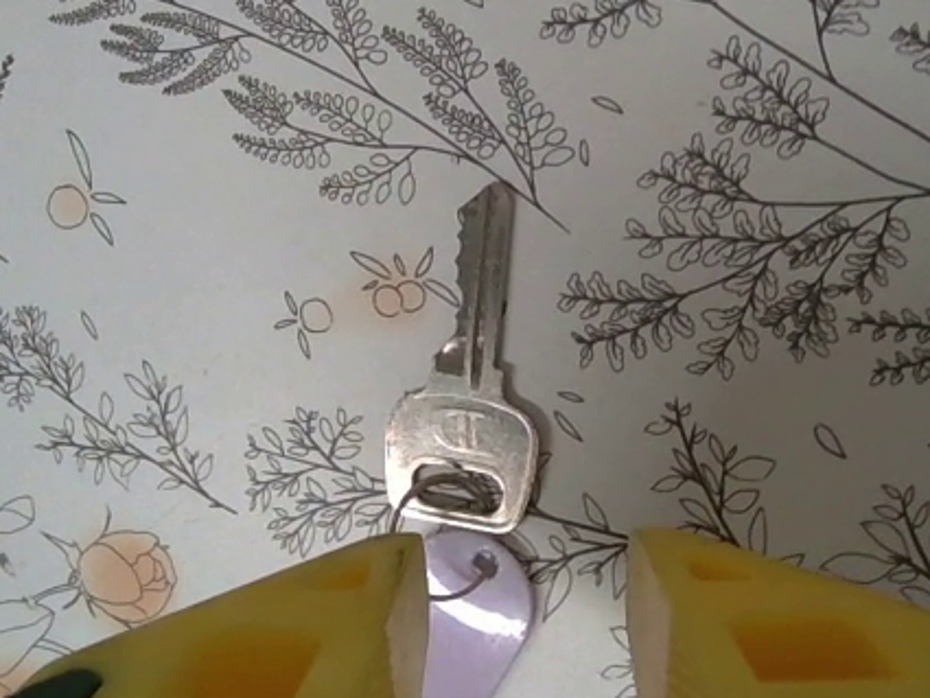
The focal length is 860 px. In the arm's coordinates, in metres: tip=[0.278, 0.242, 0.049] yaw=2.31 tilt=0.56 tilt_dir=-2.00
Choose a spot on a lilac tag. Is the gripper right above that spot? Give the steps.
Lilac tag: pixel (473, 640)
Spot straight below the gripper: (581, 498)
Gap right in the image ≈ -0.017 m
Gap up in the image ≈ -0.022 m
Image right, in the arm's axes = (cos(yaw), sin(yaw)) = (cos(2.31), sin(2.31)) = (-0.674, 0.739)
Image up, in the arm's axes = (-sin(yaw), cos(yaw)) = (-0.739, -0.674)
Move = gap right × image right + gap up × image up = -0.017 × (-0.674, 0.739) + (-0.022) × (-0.739, -0.674) = (0.028, 0.002) m
Goal = tip + move = (0.278, 0.242) + (0.028, 0.002) = (0.306, 0.244) m
Distance to move = √(0.028² + 0.002²) = 0.028 m
Lined up (within 0.02 m)? 0.028 ≥ 0.02, so no
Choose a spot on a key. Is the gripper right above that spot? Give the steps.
Key: pixel (473, 355)
Spot straight below the gripper: (581, 498)
Gap right in the image ≈ -0.017 m
Gap up in the image ≈ 0.022 m
Image right, in the arm's axes = (cos(yaw), sin(yaw)) = (cos(2.31), sin(2.31)) = (-0.674, 0.739)
Image up, in the arm's axes = (-sin(yaw), cos(yaw)) = (-0.739, -0.674)
Move = gap right × image right + gap up × image up = -0.017 × (-0.674, 0.739) + 0.022 × (-0.739, -0.674) = (-0.005, -0.027) m
Goal = tip + move = (0.278, 0.242) + (-0.005, -0.027) = (0.273, 0.215) m
Distance to move = √((-0.005)² + (-0.027)²) = 0.027 m
Lined up (within 0.02 m)? 0.027 ≥ 0.02, so no
